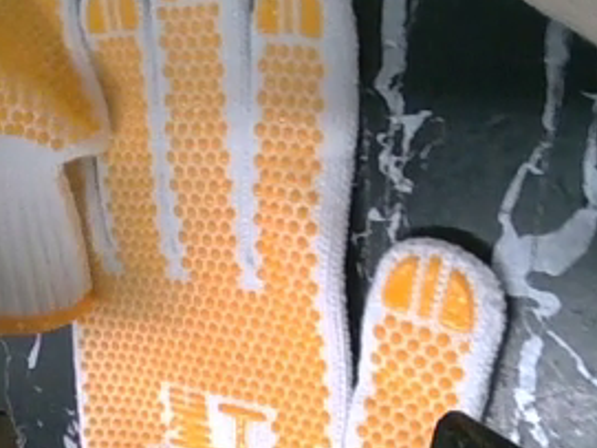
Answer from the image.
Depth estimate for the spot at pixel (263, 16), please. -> 20.4 cm.
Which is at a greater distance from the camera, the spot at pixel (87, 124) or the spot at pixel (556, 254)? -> The spot at pixel (87, 124).
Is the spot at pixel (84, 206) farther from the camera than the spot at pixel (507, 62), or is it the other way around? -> The spot at pixel (84, 206).
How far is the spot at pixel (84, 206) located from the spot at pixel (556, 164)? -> 13.6 cm.
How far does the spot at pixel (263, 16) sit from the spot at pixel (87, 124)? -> 6.1 cm.
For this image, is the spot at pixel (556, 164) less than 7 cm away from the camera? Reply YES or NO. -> NO.
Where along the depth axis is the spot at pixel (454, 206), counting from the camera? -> 19.3 cm.
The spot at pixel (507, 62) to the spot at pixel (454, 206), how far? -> 3.2 cm.
